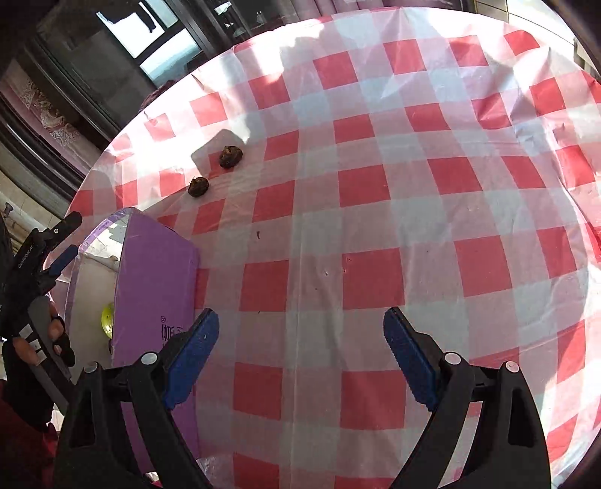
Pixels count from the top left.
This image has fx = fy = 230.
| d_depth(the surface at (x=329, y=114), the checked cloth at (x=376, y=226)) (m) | 0.088 |
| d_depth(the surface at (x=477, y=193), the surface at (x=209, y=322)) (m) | 0.089 |
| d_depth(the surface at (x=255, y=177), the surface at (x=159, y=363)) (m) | 0.250 |
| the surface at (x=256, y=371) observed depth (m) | 0.201 |
